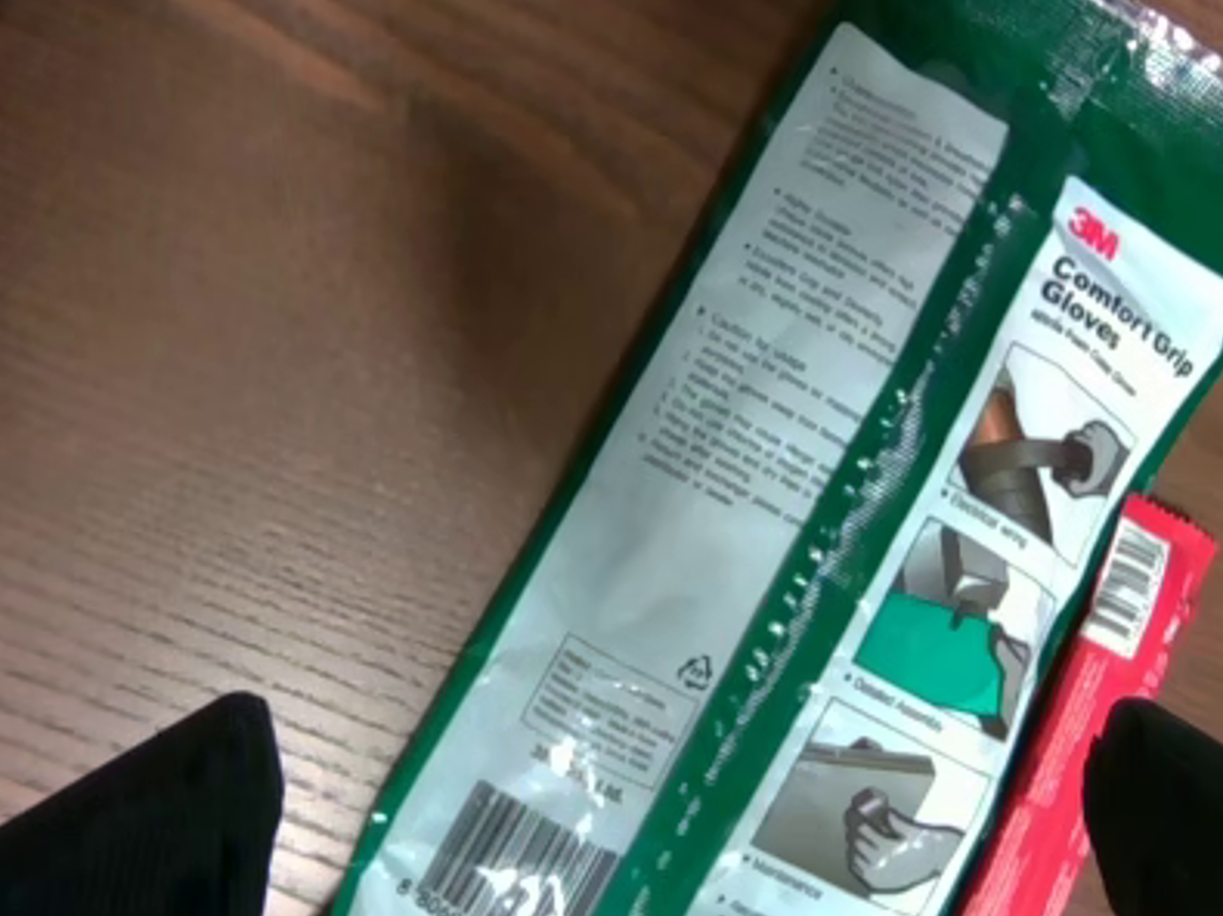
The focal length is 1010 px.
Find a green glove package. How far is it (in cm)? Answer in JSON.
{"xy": [1023, 196], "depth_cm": 24.6}
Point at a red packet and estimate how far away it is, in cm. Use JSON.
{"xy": [1159, 552], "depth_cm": 26.0}
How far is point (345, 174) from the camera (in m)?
0.23
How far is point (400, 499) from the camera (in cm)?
23.1
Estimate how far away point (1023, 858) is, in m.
0.25
